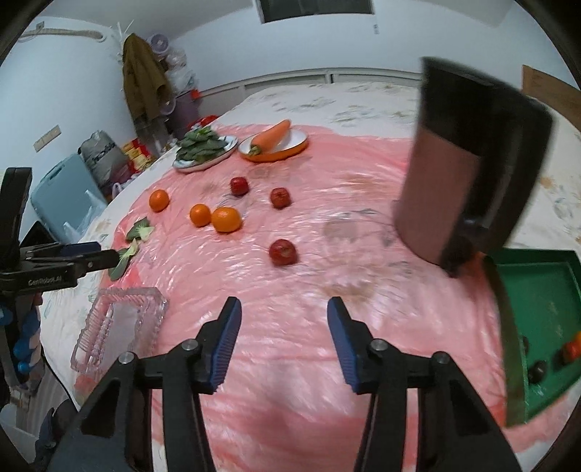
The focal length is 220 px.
How wide is the red fruit seen at [283, 251] from the gripper's point of view? I need it in inches.
1.2 inches
Find which of the orange fruit seen at [227, 220] and the red fruit seen at [283, 251] lies farther from the camera.
the orange fruit
For this image, determine the depth of the carrot seen at [263, 143]. I need it in inches.
17.9 inches
Please compute the straight-line distance between the orange fruit seen at [227, 220] and the red fruit seen at [283, 251]. I need it in inches.
4.5 inches
